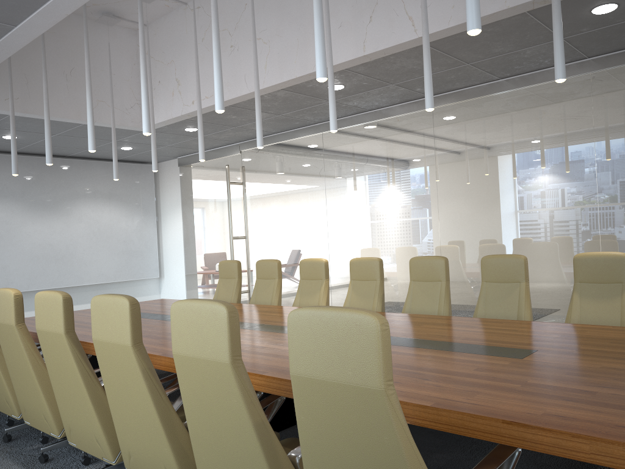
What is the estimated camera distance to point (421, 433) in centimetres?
445

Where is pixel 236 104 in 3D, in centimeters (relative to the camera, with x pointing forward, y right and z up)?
(725, -102, 175)

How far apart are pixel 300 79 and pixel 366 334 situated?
16.1 feet

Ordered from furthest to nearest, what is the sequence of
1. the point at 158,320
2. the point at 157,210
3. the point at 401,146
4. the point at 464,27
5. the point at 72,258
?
the point at 157,210 → the point at 72,258 → the point at 401,146 → the point at 158,320 → the point at 464,27

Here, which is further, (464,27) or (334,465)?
(464,27)

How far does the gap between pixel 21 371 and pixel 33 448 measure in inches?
37.1

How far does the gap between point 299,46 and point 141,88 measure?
7.06 ft

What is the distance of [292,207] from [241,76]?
2968 millimetres

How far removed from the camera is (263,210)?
974cm

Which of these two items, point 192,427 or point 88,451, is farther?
point 88,451

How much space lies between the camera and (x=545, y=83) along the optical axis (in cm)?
644

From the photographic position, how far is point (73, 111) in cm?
756

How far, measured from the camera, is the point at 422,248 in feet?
25.0

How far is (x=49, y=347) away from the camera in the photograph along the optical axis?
3589 millimetres

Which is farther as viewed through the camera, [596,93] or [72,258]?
[72,258]

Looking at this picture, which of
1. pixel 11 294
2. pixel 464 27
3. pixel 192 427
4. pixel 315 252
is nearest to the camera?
pixel 192 427

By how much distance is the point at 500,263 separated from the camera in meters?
5.05

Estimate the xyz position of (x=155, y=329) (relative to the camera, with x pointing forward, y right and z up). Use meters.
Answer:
(4.99, -1.45, -0.87)

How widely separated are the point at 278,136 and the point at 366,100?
2383mm

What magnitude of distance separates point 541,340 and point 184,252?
8876mm

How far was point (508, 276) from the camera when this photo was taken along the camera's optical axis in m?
5.01

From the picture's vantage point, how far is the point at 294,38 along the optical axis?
617 cm

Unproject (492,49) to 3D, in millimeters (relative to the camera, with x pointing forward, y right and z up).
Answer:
(5592, 1857, 1914)
